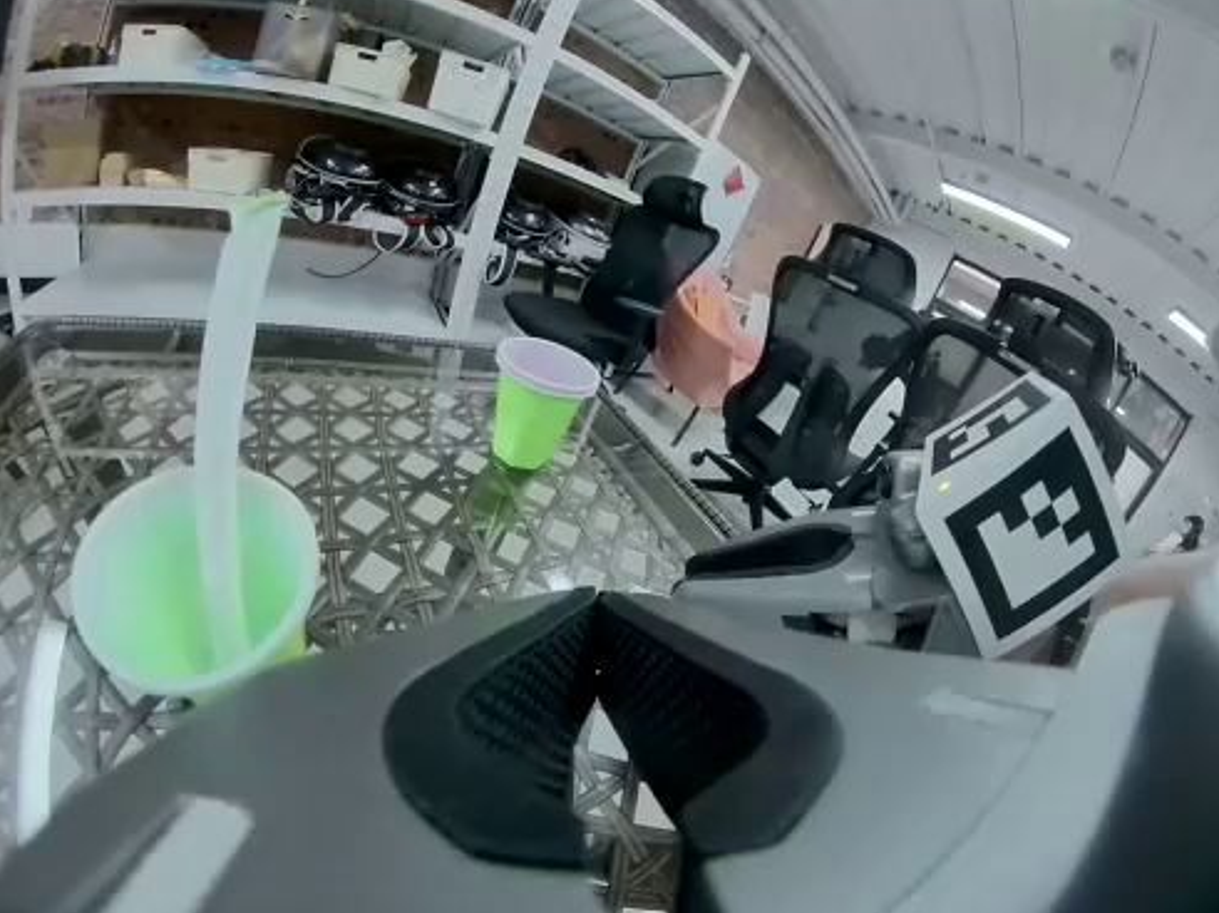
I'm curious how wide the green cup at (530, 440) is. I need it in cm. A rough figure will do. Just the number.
6
